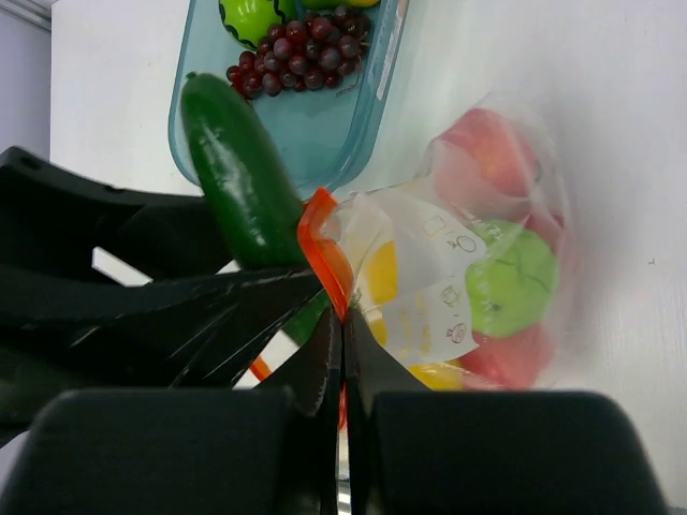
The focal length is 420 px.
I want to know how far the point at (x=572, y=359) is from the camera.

35.1 centimetres from the camera.

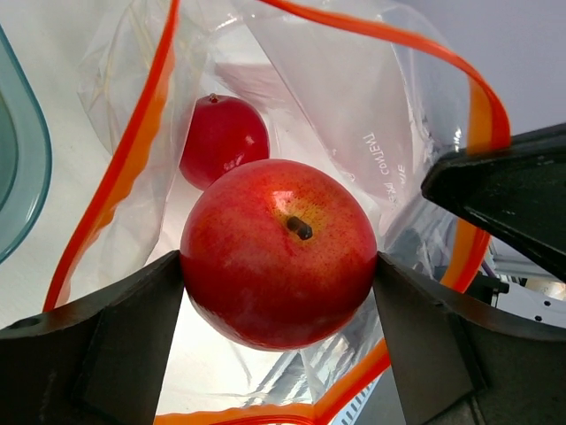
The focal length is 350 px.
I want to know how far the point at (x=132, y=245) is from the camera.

28.7 centimetres from the camera.

